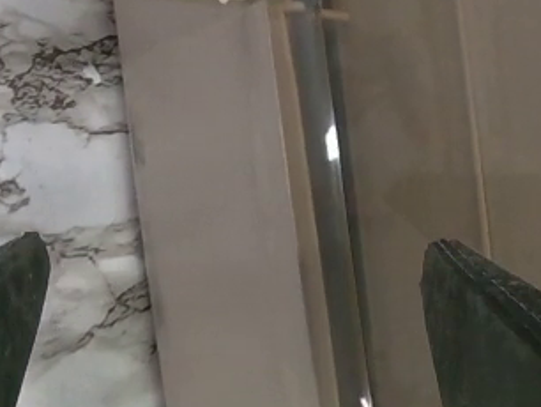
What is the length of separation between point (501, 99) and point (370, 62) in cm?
3.6

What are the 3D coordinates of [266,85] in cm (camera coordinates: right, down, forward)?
(-0.1, -3.3, 19.6)

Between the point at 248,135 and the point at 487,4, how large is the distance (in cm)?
7.7

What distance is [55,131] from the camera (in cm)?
26.0

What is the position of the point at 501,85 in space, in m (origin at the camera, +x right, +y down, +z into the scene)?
(0.055, -0.028, 0.163)

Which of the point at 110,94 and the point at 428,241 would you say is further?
the point at 110,94

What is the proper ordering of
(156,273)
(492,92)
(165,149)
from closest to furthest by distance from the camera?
1. (492,92)
2. (165,149)
3. (156,273)

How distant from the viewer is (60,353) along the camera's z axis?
257 millimetres

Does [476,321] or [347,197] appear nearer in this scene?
[476,321]

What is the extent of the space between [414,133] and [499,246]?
3.5 centimetres

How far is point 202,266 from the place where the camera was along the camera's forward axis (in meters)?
0.24

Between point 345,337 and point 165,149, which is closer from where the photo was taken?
point 345,337

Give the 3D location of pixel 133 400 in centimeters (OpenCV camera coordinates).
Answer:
(-5.4, 7.8, 27.7)

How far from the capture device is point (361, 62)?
183 millimetres

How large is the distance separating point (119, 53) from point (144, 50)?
34mm

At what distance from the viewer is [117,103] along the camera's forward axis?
27.9cm

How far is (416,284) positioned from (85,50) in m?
0.16

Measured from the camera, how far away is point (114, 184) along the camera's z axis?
0.28m

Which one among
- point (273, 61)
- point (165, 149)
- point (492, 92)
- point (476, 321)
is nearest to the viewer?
point (476, 321)

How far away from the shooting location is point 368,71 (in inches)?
7.19

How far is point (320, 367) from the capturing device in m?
0.19

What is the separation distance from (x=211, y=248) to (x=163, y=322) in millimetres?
50

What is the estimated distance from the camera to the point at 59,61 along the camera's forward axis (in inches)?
10.32
